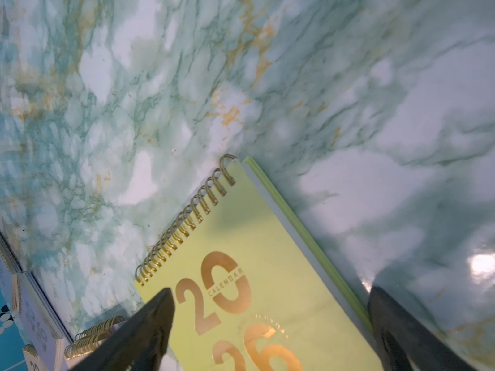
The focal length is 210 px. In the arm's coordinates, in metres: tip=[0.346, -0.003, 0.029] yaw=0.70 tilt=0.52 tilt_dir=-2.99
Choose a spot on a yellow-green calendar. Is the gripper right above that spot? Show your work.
Yellow-green calendar: at (269, 311)
Where the gripper would land: (281, 277)
Gap right in the image ≈ -0.008 m
Gap up in the image ≈ -0.023 m
Image right, in the arm's axes = (cos(yaw), sin(yaw)) = (cos(0.70), sin(0.70)) = (0.765, 0.644)
Image up, in the arm's axes = (-sin(yaw), cos(yaw)) = (-0.644, 0.765)
Move = gap right × image right + gap up × image up = -0.008 × (0.765, 0.644) + (-0.023) × (-0.644, 0.765) = (0.009, -0.023) m
Target = tip + move = (0.346, -0.003) + (0.009, -0.023) = (0.355, -0.026) m
Distance to move = √(0.009² + (-0.023)²) = 0.025 m
Lined up (within 0.02 m)? 0.025 ≥ 0.02, so no
